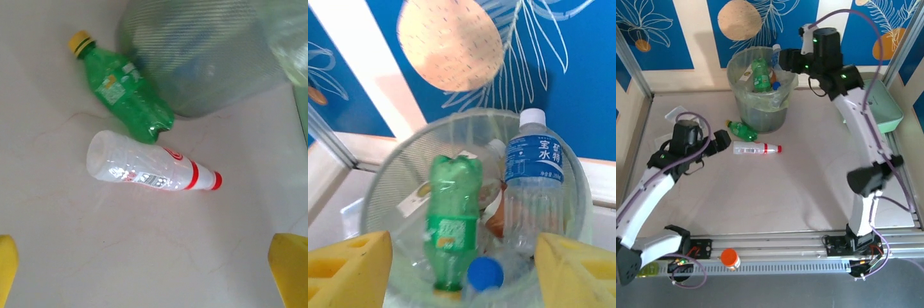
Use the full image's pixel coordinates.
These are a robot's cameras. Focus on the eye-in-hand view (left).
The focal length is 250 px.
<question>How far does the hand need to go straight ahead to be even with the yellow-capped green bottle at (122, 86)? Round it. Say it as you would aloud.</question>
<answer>nine inches</answer>
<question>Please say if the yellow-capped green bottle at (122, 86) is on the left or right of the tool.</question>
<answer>left</answer>
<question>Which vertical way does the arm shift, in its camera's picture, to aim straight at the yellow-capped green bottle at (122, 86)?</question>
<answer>up</answer>
